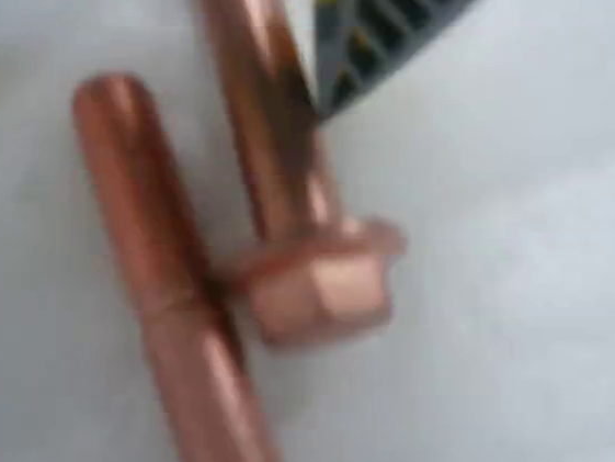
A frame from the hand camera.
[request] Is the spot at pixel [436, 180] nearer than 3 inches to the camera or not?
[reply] Nope.
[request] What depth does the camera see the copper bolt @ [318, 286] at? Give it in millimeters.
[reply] Around 101 millimeters.
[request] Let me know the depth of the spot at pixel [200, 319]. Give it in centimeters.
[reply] Around 11.8 centimeters.
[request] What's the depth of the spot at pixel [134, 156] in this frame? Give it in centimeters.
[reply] Around 11.7 centimeters.
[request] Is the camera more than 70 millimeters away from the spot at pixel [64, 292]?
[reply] Yep.
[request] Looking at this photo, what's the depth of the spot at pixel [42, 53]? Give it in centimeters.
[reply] Around 12.9 centimeters.
